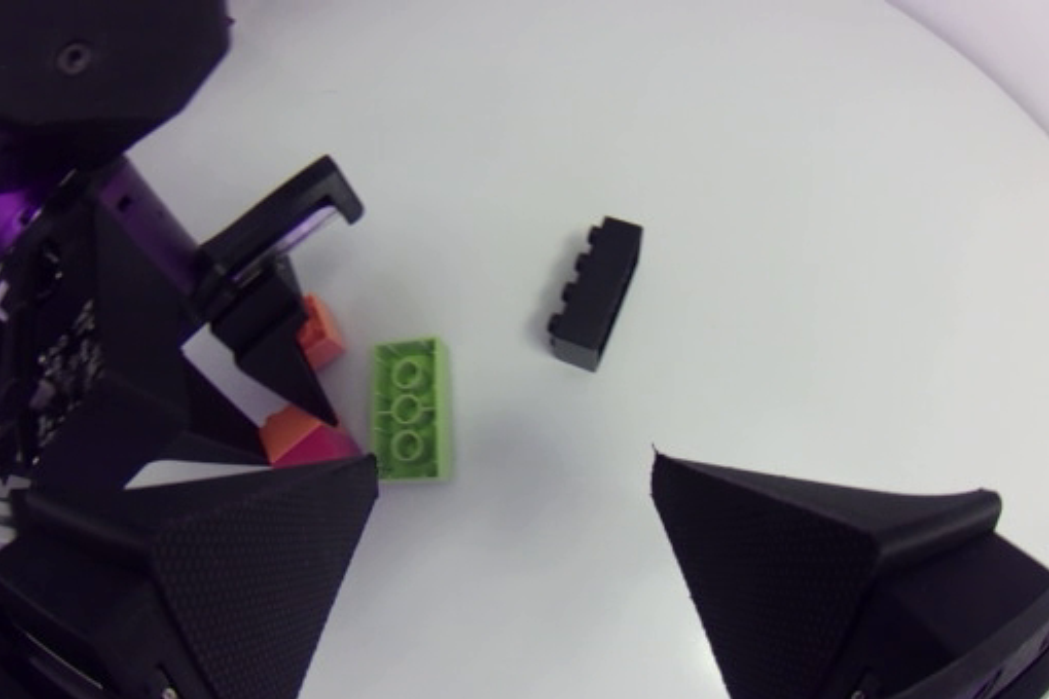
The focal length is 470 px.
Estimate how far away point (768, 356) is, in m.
0.201
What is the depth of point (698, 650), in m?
0.161
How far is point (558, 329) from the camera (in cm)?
18.9
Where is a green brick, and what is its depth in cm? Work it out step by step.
Position in the image: (408, 369)
Endpoints: (411, 340), (411, 480)
Apparent size = 480 - 340 = 140 px
True size ≈ 6.3 cm
Depth = focal length · true size / apparent size = 470 · 6.3 / 140 = 21.1 cm
